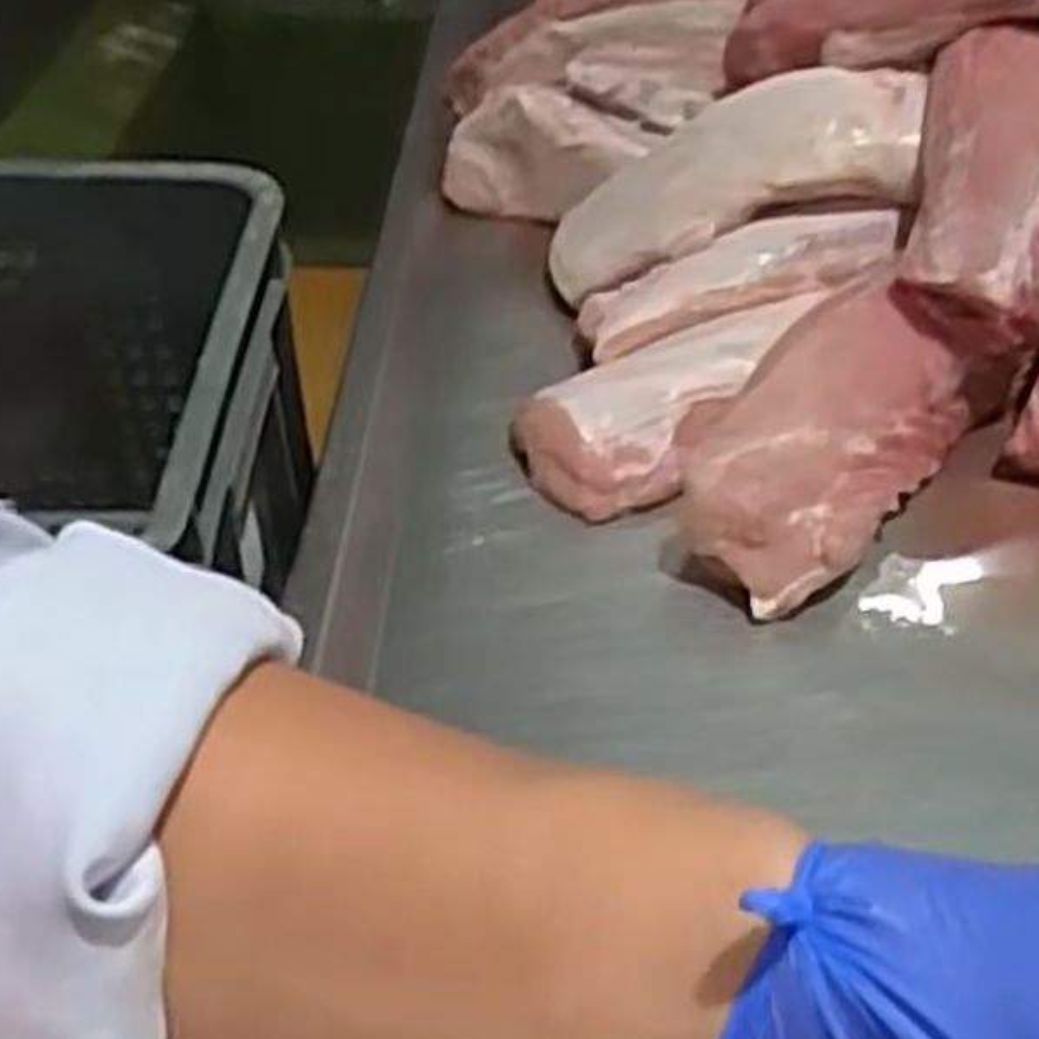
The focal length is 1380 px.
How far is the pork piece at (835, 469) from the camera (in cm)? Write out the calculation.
Edges: (930, 321), (714, 574)
Real span ≈ 20.7 cm
Span in pixels = √((930 - 714)² + (574 - 321)²) = 333 px
Distance from the camera = focal length × real span / span in pixels = 1380 × 20.7 / 333 = 85.8 cm
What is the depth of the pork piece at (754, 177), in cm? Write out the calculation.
Edges: (555, 232), (922, 112)
Real span ≈ 28.0 cm
Span in pixels = √((922 - 555)² + (232 - 112)²) = 386 px
Distance from the camera = focal length × real span / span in pixels = 1380 × 28.0 / 386 = 100.1 cm
